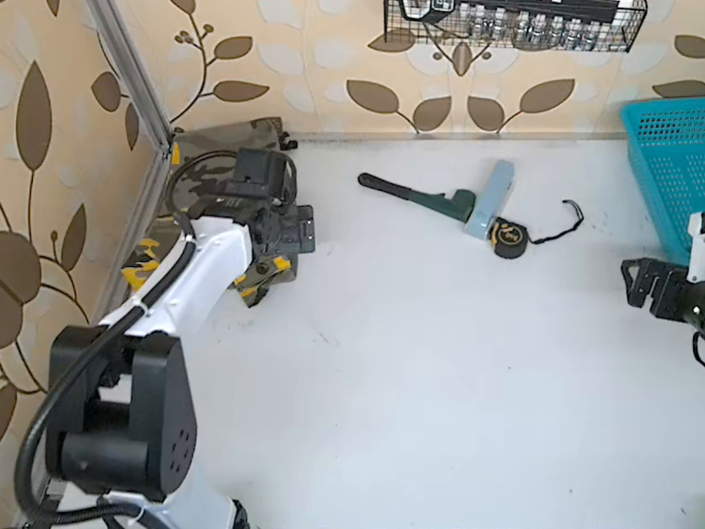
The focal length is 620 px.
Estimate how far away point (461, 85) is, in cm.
116.9
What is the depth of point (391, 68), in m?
1.143
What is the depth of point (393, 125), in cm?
124.1
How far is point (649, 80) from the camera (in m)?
1.173
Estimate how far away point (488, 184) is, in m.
1.106
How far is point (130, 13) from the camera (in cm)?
105.6
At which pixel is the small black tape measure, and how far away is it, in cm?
(508, 239), 103.9 cm
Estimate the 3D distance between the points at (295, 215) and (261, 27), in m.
0.401
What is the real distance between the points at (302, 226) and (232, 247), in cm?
25.0
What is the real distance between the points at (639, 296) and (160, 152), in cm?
96.4
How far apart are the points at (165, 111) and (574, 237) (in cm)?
83.2
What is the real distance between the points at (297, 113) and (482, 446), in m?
0.706
